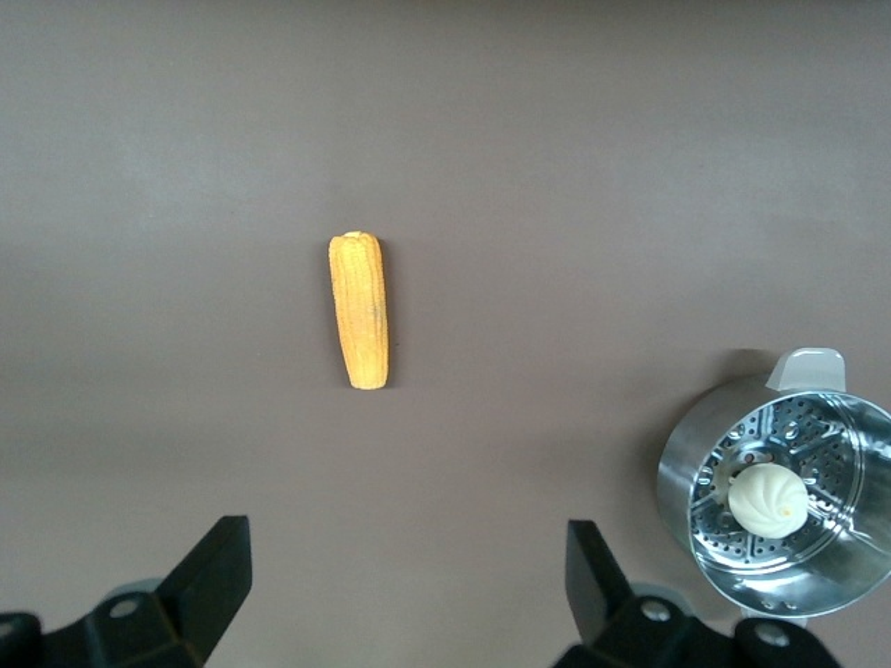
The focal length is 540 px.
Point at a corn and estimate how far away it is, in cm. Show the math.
Position in the image: (354, 253)
Opposite edges: (352, 231), (370, 389)
Size in pixels = √((370 − 352)² + (389 − 231)²) = 159 px
True size ≈ 15.5 cm
Depth = focal length × true size ÷ size in pixels = 540 × 15.5 ÷ 159 = 52.6 cm
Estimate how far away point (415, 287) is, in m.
0.557
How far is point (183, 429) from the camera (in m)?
0.574
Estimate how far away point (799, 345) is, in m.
0.580
